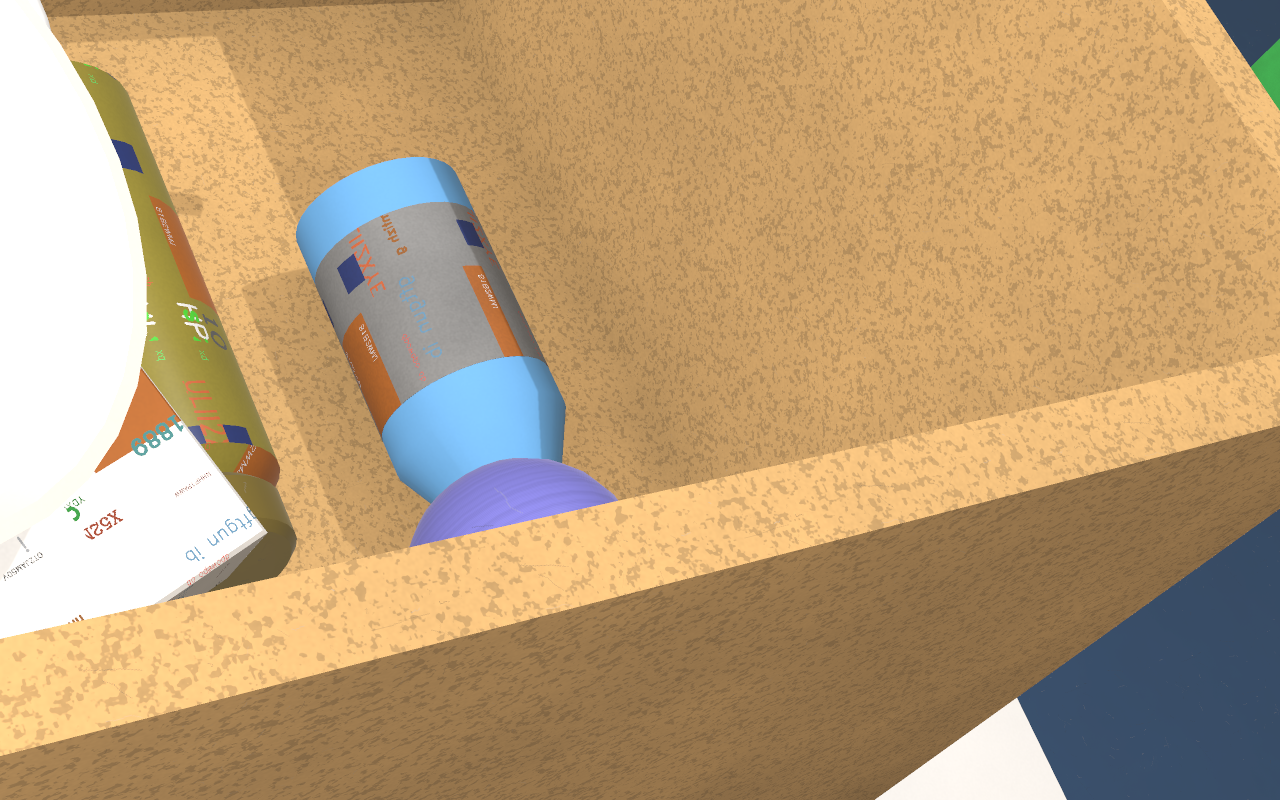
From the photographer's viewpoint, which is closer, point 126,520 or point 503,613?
point 503,613

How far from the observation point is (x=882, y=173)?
478 mm

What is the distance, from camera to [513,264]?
22.96 inches

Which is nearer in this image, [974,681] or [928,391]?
[974,681]

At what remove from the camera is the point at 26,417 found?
32.0 cm

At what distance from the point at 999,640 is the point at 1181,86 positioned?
121 millimetres

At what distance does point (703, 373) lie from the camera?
0.549 m

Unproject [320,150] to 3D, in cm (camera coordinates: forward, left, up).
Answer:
(57.4, 9.4, 7.3)

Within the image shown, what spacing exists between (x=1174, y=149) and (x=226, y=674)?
0.253m

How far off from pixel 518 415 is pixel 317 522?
0.199ft

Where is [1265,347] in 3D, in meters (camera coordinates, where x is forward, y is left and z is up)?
(0.396, -0.127, 0.011)

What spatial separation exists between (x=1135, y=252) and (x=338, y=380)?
22.2cm

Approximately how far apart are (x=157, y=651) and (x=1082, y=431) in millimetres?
161

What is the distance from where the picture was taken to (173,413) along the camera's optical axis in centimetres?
34.8

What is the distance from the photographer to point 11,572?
1.068ft

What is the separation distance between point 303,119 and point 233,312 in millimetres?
77

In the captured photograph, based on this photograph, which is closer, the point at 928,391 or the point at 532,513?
the point at 532,513

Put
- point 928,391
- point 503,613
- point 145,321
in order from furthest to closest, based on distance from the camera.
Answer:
point 928,391 > point 145,321 > point 503,613

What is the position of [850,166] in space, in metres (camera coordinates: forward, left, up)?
(0.487, -0.053, 0.058)

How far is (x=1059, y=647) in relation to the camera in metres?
0.449

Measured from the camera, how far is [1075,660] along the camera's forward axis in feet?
6.049

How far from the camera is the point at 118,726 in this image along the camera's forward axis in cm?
22.2

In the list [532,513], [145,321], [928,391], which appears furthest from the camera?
[928,391]
